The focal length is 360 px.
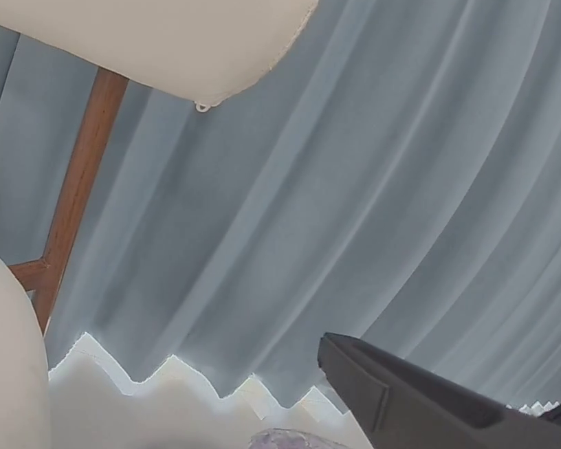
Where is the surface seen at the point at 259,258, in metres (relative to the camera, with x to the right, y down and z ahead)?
(-0.038, 0.064, 0.684)

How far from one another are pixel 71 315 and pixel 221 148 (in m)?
0.362

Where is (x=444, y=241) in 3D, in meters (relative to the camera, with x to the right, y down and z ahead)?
(0.364, 0.044, 0.814)

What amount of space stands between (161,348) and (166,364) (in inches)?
6.69

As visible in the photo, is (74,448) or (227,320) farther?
(227,320)

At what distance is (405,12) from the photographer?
1.767 ft

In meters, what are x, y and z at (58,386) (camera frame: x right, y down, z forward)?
(-0.397, 0.333, 0.579)

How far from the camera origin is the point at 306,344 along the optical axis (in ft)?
2.676

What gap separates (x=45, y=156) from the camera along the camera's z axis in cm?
39.2

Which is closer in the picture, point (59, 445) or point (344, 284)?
point (59, 445)

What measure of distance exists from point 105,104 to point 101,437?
609mm

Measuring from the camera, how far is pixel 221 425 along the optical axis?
74.6 centimetres

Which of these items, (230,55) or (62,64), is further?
(62,64)

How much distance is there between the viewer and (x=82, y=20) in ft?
0.569

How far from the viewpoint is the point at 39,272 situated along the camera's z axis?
29.3 cm

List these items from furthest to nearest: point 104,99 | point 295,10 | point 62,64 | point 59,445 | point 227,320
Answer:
point 227,320, point 59,445, point 62,64, point 104,99, point 295,10

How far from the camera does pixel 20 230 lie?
1.402 feet

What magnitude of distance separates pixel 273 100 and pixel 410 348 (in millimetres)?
695

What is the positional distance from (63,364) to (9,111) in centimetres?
53.0

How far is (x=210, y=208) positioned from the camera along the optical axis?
549 millimetres

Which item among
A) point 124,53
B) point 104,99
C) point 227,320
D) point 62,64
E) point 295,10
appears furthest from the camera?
point 227,320

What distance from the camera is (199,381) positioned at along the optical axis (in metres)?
0.807

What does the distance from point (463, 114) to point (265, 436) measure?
0.622m
